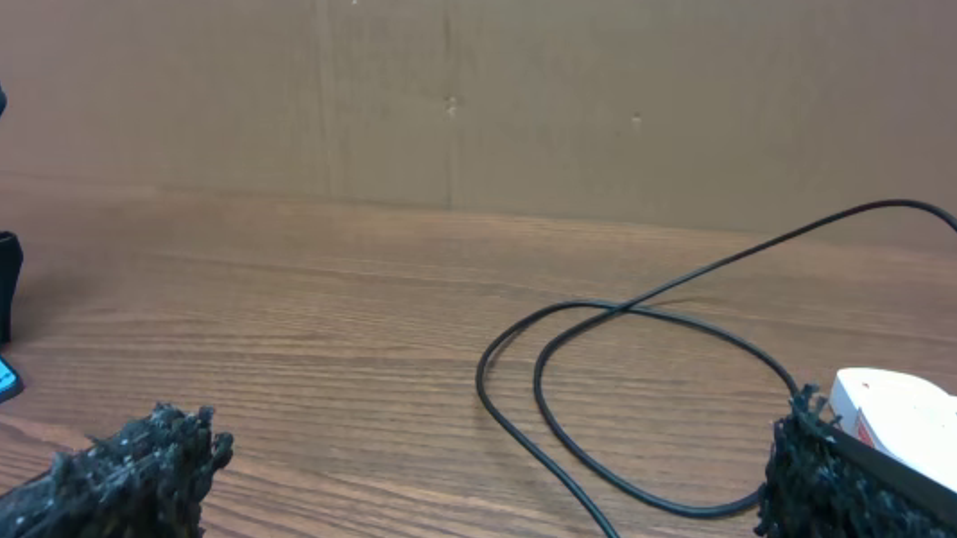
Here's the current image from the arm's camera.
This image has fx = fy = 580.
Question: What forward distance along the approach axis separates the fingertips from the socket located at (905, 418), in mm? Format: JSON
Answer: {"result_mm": 148}

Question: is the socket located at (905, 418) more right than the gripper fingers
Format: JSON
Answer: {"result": true}

